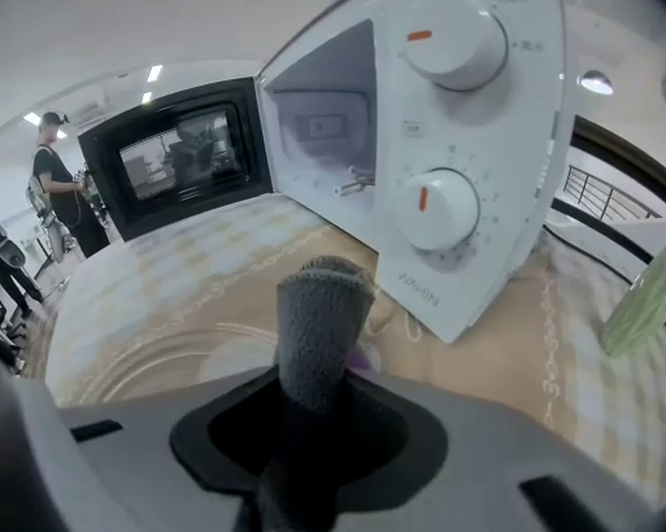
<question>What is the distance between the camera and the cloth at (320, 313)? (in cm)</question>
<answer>It's roughly 7.3 centimeters from the lens.</answer>
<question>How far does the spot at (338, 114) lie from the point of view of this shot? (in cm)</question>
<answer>Approximately 39.7 centimeters.</answer>
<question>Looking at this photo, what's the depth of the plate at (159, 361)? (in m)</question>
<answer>Roughly 0.119 meters.</answer>
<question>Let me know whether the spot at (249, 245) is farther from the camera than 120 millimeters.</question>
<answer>yes</answer>
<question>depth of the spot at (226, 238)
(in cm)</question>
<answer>It's about 27.5 centimeters away.</answer>
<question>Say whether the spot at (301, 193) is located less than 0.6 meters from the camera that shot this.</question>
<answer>yes</answer>
